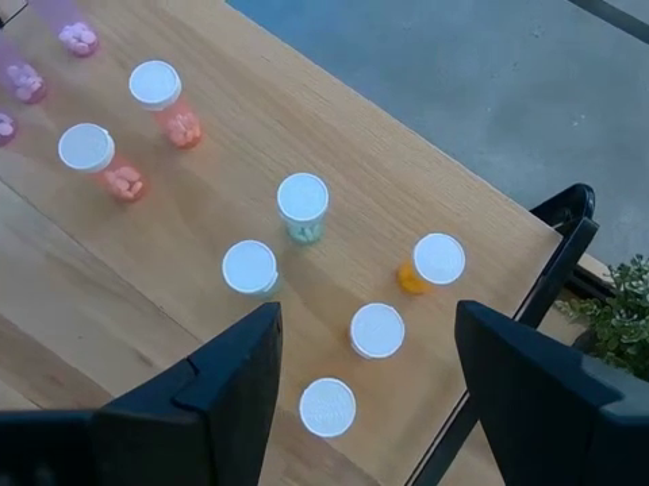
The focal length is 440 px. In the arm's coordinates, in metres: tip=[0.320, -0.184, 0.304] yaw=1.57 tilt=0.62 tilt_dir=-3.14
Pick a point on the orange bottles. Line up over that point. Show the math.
Orange bottles: at (376, 331)
Where the gripper would land: (356, 338)
Gap right in the image ~ 0.010 m
Gap up in the image ~ 0.003 m
Image right, in the arm's axes = (cos(yaw), sin(yaw)) = (cos(1.57), sin(1.57)) = (0.001, 1.000)
Image up, in the arm's axes = (-sin(yaw), cos(yaw)) = (-1.000, 0.001)
Move = gap right * image right + gap up * image up = 0.010 * (0.001, 1.000) + 0.003 * (-1.000, 0.001) = (-0.003, 0.010) m
Goal = tip + move = (0.320, -0.184) + (-0.003, 0.010) = (0.317, -0.174) m
Length of the move = sqrt((-0.003)**2 + 0.010**2) = 0.010 m
Lined up before moving (within 0.02 m)? 0.010 < 0.02, so yes
